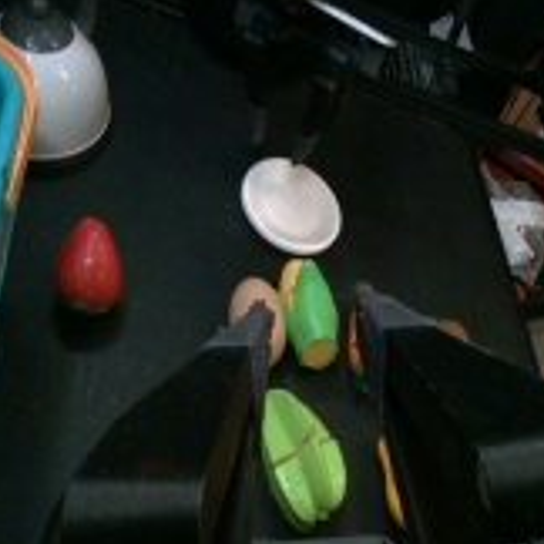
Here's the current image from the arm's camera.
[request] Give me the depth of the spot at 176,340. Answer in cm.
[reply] 40.6 centimeters
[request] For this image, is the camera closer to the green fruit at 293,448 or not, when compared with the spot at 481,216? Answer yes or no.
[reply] yes
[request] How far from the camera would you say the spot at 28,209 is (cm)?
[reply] 43.1 centimeters
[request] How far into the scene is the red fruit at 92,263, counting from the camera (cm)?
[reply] 36.7 centimeters
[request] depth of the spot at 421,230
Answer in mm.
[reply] 563 millimeters
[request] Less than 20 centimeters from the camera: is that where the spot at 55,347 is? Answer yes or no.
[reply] no
